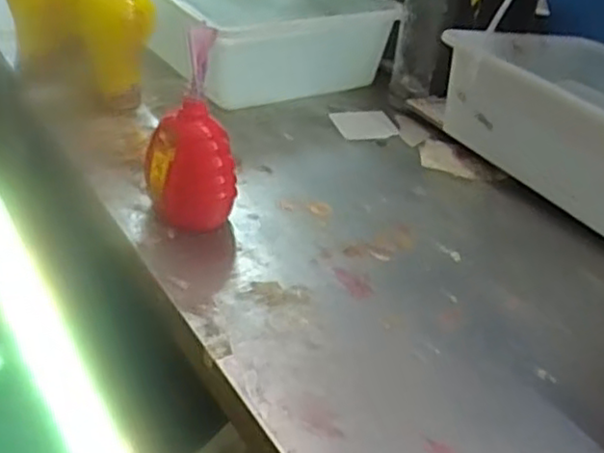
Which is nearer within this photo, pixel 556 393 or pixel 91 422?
pixel 91 422

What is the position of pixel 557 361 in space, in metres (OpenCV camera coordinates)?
(0.269, 0.142, 0.720)

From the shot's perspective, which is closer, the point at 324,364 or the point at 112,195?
the point at 324,364

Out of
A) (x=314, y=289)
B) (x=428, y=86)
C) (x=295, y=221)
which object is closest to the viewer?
(x=314, y=289)

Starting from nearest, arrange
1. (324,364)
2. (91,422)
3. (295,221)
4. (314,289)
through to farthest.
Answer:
(91,422)
(324,364)
(314,289)
(295,221)

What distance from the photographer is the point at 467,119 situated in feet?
3.395

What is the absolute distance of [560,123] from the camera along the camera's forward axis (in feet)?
2.861

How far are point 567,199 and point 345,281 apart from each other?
34.8 centimetres

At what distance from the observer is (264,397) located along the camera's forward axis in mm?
639

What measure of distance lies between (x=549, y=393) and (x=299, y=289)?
0.928 ft

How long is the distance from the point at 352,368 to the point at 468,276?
0.229 meters

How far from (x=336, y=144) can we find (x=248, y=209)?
24.3 cm

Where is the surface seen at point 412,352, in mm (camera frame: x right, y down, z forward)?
(115, 130, 715)

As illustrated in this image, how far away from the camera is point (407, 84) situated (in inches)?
47.48

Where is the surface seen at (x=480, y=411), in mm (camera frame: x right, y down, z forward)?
(169, 175, 654)

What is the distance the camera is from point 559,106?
86.4cm

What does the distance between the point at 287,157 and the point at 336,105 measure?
0.736 ft

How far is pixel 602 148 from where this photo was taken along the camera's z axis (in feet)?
2.689

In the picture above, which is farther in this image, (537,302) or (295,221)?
(295,221)

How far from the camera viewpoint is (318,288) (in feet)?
2.547

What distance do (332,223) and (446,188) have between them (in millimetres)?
216

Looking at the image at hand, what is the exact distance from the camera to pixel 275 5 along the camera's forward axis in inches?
55.20

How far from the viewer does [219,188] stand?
2.680 feet
